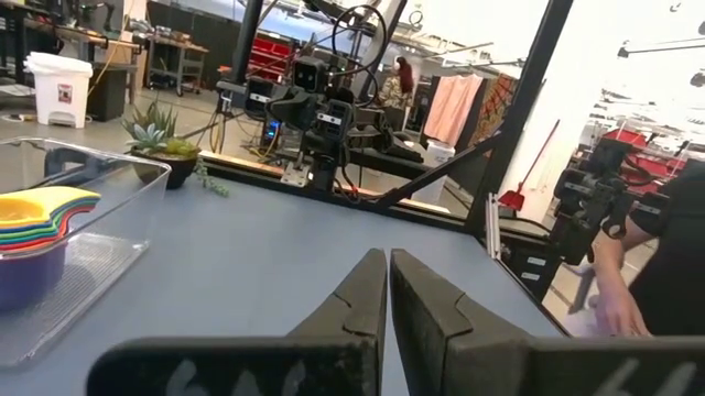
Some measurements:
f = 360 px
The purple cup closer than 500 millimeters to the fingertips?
Yes.
